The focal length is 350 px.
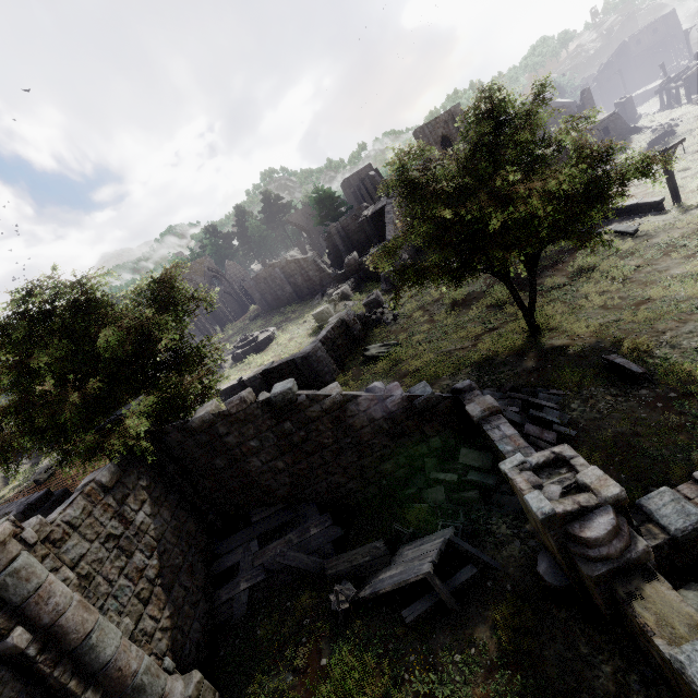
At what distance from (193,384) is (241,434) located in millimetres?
2446

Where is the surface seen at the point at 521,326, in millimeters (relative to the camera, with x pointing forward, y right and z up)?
(16750, 8296, 1073)

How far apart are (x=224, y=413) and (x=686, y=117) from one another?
46.9m

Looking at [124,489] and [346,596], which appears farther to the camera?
[124,489]

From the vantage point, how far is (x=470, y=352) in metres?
16.9

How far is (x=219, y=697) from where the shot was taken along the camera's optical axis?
753 cm

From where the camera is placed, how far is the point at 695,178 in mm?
21766

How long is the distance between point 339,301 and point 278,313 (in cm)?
1131

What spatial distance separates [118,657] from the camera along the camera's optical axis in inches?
252

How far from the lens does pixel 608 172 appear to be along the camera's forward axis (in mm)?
11562

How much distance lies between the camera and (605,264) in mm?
17641

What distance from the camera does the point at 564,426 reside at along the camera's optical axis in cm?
1067

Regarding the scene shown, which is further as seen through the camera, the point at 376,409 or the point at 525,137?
the point at 525,137

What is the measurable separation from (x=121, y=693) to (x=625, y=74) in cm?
10441

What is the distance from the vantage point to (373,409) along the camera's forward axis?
1048cm

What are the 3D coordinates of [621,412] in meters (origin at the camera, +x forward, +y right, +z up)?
(10.20, 7.95, -1.86)

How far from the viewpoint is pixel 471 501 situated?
31.7 ft

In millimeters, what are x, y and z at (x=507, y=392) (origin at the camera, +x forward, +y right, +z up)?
(12336, 5609, -1523)

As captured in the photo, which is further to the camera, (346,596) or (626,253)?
(626,253)

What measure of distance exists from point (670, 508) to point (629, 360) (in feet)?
22.5

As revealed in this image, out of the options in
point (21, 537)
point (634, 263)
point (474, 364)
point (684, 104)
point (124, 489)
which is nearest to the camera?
point (21, 537)

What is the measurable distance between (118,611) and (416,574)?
20.8ft

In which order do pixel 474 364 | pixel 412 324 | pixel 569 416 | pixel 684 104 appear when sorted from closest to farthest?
pixel 569 416
pixel 474 364
pixel 412 324
pixel 684 104
